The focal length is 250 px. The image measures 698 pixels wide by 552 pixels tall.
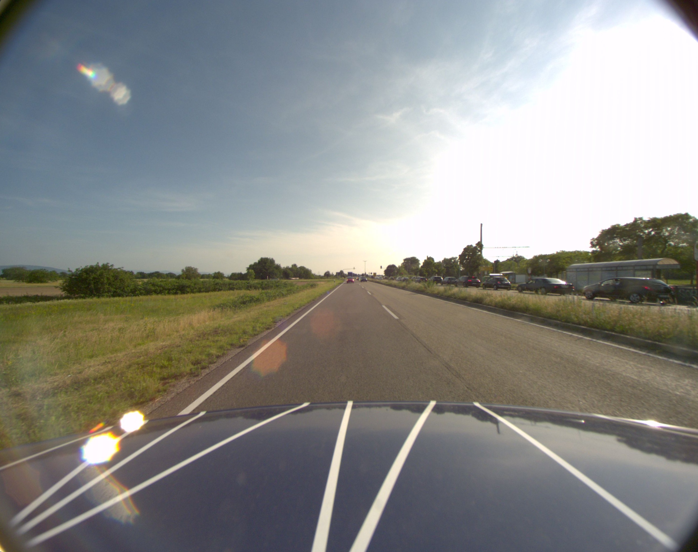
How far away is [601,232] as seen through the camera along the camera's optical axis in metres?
35.6

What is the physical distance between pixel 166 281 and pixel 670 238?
63.2m

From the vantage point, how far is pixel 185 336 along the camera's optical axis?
27.5ft

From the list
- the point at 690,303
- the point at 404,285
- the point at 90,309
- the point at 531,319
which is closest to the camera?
the point at 531,319

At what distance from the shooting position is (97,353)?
23.4 ft

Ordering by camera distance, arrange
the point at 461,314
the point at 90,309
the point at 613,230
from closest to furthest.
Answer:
1. the point at 461,314
2. the point at 90,309
3. the point at 613,230

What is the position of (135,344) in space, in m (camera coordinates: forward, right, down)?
(7.90, -6.93, 2.12)

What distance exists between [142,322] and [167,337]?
620 centimetres

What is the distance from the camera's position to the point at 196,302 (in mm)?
21408

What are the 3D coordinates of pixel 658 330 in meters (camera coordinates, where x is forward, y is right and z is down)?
(5.13, 6.44, 1.07)

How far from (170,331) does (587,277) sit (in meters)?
33.1

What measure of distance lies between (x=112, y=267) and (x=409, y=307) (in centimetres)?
3591

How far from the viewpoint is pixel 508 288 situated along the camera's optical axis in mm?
26669

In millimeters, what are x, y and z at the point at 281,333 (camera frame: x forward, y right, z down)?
(7582, -2129, 1673)

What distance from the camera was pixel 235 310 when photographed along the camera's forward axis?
1573cm

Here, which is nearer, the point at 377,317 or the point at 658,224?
the point at 377,317

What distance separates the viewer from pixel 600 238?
3537 centimetres

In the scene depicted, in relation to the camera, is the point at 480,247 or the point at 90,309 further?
the point at 480,247

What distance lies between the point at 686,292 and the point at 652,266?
5775 mm

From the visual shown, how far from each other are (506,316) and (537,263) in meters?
63.0

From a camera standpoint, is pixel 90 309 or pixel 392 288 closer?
pixel 90 309

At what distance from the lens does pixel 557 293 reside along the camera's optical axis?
64.2 ft

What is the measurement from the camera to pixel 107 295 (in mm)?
27682
